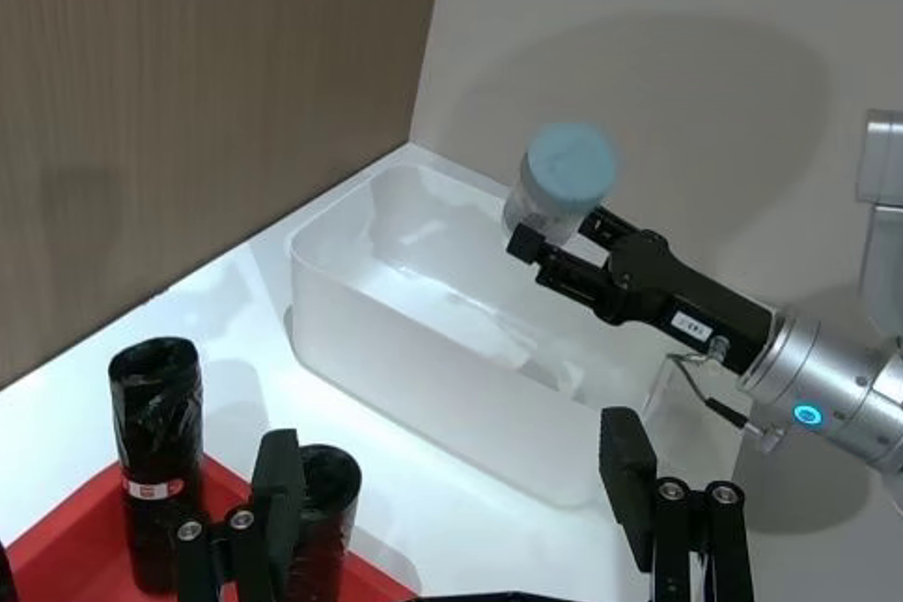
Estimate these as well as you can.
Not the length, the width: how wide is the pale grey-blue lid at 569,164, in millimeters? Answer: I'd put it at 52 mm.
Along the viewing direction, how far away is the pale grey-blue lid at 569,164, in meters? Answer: Maybe 0.401 m.
